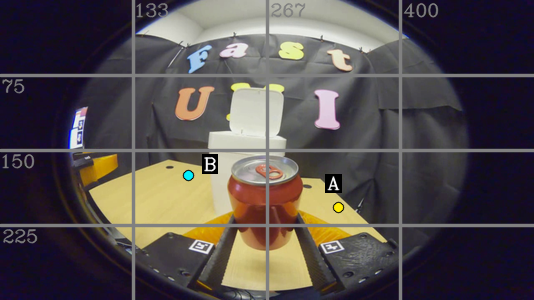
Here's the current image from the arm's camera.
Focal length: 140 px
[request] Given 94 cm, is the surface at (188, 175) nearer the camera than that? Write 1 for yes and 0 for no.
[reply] 1
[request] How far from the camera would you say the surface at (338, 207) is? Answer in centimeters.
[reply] ~47.2 cm
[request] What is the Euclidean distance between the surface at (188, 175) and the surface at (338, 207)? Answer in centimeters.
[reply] ~78.3 cm
